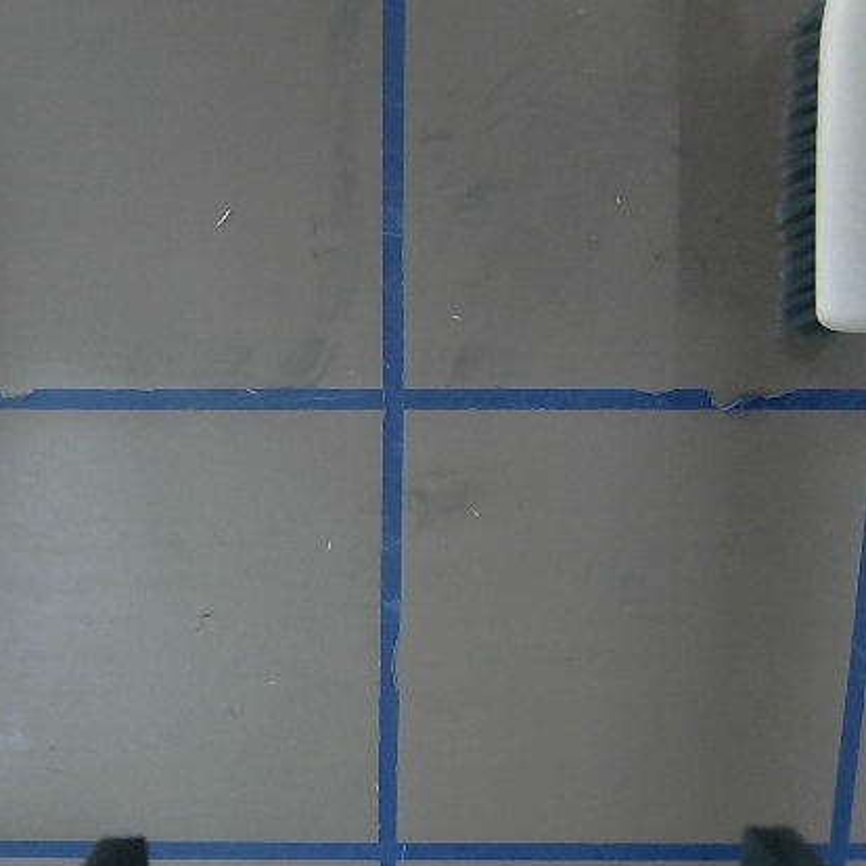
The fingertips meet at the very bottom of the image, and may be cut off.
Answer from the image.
viewer distance to the brush handle @ (862, 130)	38 cm.
wrist-cam gripper alignment to the brush handle @ (862, 130)	18 cm to the right, 18 cm up.
